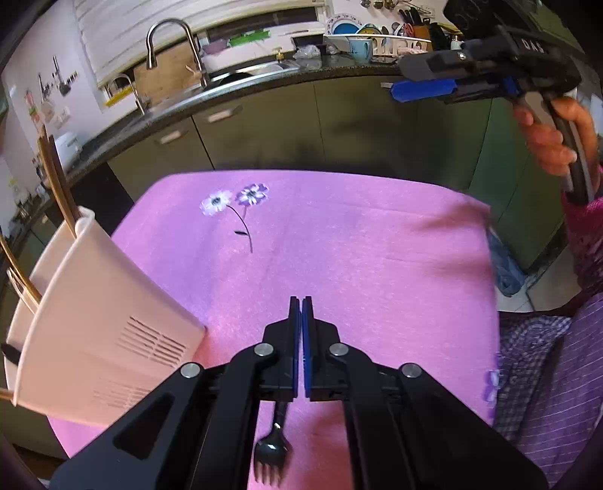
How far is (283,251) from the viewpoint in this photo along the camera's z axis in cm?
25.1

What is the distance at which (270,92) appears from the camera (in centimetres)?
59.9

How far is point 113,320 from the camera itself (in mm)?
104

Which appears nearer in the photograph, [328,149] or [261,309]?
[261,309]

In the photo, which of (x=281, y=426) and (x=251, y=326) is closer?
(x=281, y=426)

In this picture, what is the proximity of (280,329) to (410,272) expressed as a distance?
16.4 centimetres

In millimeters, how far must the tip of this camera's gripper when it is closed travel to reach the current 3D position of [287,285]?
95

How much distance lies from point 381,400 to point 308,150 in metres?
0.835

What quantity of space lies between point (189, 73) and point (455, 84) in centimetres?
121.6

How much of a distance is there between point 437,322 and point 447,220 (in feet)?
0.434

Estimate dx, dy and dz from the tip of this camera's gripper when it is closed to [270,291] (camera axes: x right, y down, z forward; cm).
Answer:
(-2.8, 0.9, 9.2)

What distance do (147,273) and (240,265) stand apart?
143 millimetres

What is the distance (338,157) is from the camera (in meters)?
0.830

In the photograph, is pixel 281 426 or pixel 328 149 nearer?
pixel 281 426

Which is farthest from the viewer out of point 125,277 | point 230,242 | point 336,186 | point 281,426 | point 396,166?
point 396,166

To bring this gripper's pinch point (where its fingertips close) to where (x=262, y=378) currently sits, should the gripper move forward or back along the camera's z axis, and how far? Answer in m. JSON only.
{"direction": "back", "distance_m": 0.063}

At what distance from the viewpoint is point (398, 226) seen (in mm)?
246

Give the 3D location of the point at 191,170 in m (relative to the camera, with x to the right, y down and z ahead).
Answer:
(-0.397, -0.281, 0.757)

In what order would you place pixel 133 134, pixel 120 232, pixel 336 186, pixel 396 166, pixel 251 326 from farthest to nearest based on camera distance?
1. pixel 396 166
2. pixel 133 134
3. pixel 120 232
4. pixel 336 186
5. pixel 251 326

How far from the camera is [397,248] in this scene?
0.749 feet

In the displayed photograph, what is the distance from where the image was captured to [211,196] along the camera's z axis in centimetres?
33.9

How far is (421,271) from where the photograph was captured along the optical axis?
0.207 meters

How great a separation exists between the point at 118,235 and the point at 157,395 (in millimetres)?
420

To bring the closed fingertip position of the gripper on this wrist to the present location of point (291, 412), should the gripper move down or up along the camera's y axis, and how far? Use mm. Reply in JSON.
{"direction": "down", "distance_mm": 96}

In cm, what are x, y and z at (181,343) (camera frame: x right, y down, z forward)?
(-10.1, 8.3, 16.8)

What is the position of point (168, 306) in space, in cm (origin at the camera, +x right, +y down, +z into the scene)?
(-9.9, 4.5, 15.1)

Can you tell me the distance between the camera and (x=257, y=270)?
0.240 metres
